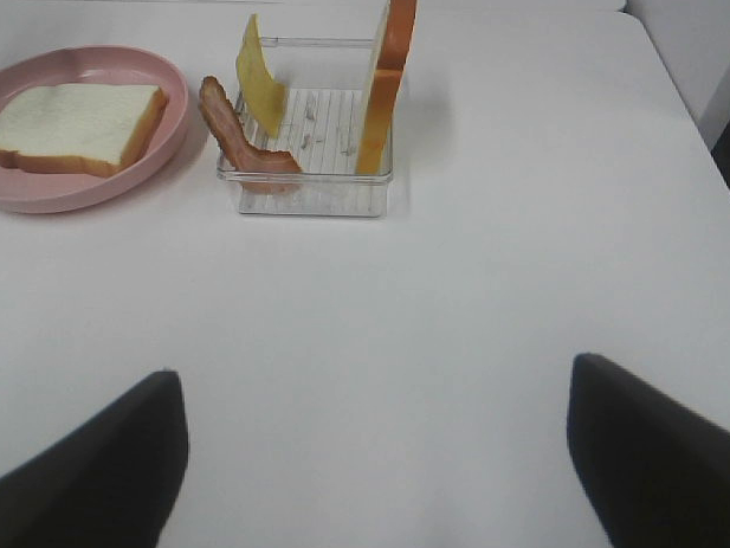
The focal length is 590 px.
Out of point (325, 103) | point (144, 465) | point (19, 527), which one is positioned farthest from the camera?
point (325, 103)

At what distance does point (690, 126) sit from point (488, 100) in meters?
0.183

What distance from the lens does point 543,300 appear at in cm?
42.4

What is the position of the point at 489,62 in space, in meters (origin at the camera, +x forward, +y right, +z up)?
(0.603, 0.128, 0.218)

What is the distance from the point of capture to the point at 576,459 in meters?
0.119

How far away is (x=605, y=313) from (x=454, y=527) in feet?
0.602

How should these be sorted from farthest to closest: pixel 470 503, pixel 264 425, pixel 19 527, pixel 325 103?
1. pixel 325 103
2. pixel 264 425
3. pixel 470 503
4. pixel 19 527

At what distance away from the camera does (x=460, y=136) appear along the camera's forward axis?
1.749ft

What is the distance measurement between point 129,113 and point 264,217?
159 millimetres

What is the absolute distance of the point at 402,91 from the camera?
1.886 ft

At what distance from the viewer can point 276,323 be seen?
1.356 ft

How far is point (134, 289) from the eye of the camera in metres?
0.432

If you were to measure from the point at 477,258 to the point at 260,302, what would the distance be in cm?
16.4

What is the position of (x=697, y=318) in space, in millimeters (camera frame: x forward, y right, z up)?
(414, 230, -31)

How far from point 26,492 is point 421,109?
52.4cm

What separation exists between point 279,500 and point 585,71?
495 millimetres

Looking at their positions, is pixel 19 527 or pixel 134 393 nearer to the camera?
pixel 19 527

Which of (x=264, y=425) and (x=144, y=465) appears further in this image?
(x=264, y=425)

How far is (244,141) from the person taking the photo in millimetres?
462

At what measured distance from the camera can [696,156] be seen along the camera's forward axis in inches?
20.28

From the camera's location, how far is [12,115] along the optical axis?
516 millimetres

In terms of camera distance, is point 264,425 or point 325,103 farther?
point 325,103

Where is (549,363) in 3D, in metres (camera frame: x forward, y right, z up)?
(0.393, 0.122, -0.059)
